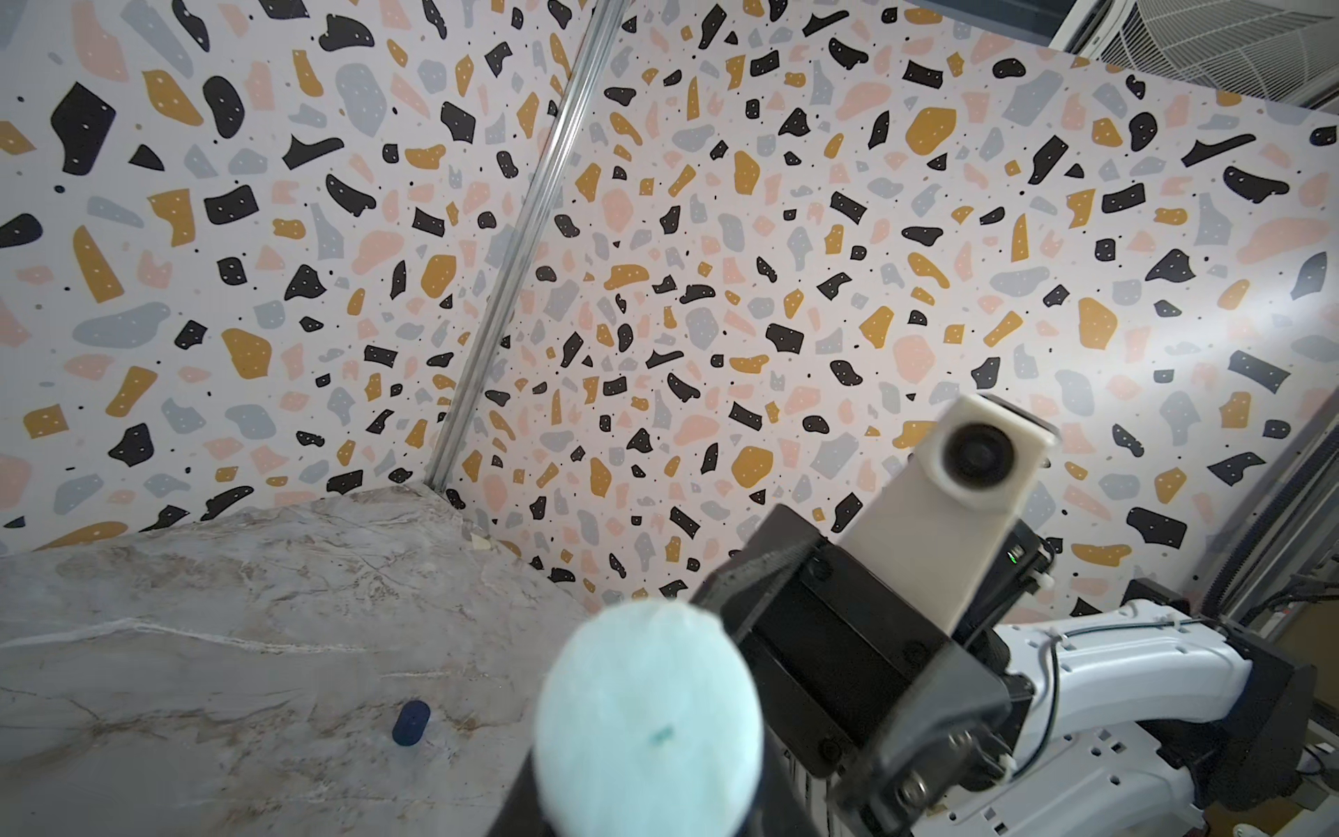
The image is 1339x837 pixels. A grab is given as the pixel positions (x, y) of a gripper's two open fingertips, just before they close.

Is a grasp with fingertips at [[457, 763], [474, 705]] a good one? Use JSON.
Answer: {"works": false, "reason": "misses"}

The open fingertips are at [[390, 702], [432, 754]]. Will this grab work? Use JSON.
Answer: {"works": true}

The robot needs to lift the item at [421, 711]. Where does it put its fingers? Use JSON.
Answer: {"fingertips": [[383, 721], [435, 734]]}

